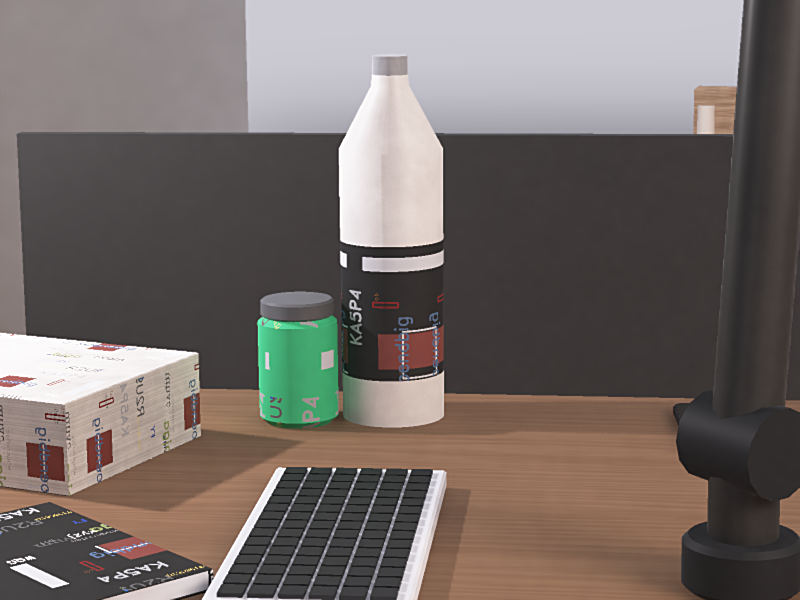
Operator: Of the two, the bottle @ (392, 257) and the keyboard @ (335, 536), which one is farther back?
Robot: bottle
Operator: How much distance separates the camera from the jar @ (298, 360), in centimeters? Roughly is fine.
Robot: 163
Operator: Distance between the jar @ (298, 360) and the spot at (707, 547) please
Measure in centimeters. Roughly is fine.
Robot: 51
